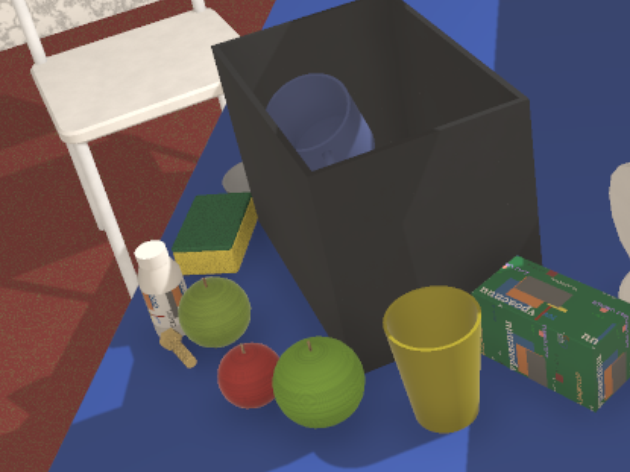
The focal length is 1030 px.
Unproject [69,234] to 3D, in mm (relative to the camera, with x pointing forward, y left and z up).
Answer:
(2621, 614, 4)

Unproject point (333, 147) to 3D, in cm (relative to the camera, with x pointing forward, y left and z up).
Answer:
(100.1, -1.8, 8.5)

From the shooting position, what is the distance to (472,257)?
919mm

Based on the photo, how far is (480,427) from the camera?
2.832 ft

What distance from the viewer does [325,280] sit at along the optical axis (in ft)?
2.960

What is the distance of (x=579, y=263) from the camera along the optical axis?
1012mm

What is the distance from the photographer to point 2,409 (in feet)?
6.975

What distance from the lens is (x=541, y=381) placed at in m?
0.886

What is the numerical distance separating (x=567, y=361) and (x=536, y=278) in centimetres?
8.4

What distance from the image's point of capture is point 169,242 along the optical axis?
1184 millimetres

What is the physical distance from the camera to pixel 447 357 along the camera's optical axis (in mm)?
802

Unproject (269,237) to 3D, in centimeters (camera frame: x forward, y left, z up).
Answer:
(114.7, 5.0, -0.2)

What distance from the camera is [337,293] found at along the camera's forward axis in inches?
34.91

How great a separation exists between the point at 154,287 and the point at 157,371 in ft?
0.265
